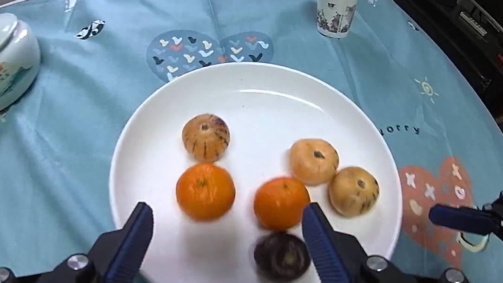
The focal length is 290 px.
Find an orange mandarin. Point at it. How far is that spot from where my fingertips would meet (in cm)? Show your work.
Where the fingertips would meet: pixel (225, 206), depth ≈ 13.1 cm
Orange mandarin: pixel (205, 192), depth ≈ 20.4 cm
Forward = object depth − fingertip depth = 20.4 − 13.1 = 7.3 cm
Right of the fingertips ≈ -1.5 cm
Down from the fingertips ≈ 0.8 cm
Total distance = √(forward² + right² + down²) = √(7.3² + (-1.5)² + 0.8²) = 7.5 cm
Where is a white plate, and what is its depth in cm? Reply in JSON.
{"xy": [259, 80], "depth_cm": 30.4}
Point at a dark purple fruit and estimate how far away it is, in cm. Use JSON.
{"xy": [283, 256], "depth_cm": 19.1}
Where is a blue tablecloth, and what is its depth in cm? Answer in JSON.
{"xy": [50, 163], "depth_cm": 24.0}
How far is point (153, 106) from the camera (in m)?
0.26
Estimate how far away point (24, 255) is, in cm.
18.8
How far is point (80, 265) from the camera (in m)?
0.07
